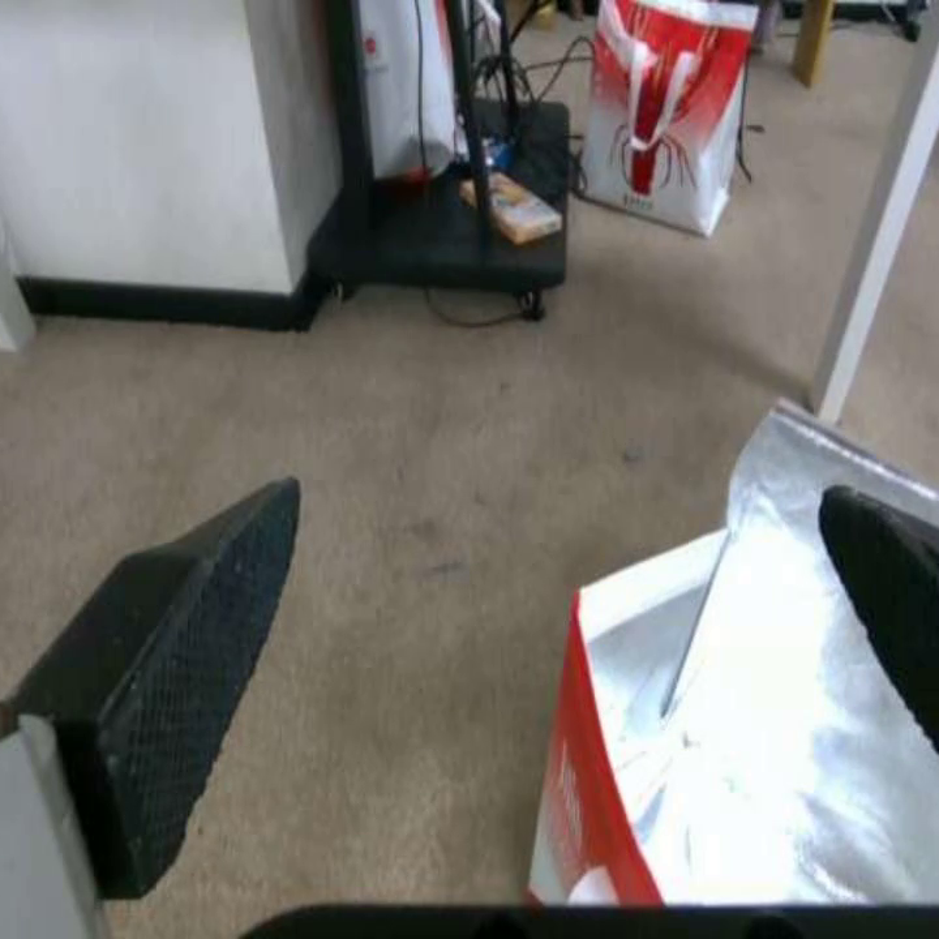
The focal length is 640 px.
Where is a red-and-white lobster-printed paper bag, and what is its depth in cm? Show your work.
Position in the image: (668, 73)
Edge pixels: (591, 99), (739, 122)
Size in pixels = √((739 - 591)² + (122 - 99)²) = 150 px
Physical size ≈ 28.6 cm
Depth = focal length · physical size / size in pixels = 640 · 28.6 / 150 = 122.0 cm
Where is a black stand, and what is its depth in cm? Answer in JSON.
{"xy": [411, 236], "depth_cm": 106.1}
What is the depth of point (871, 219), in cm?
77.6
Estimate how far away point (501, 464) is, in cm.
83.2
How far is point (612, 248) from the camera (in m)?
1.226
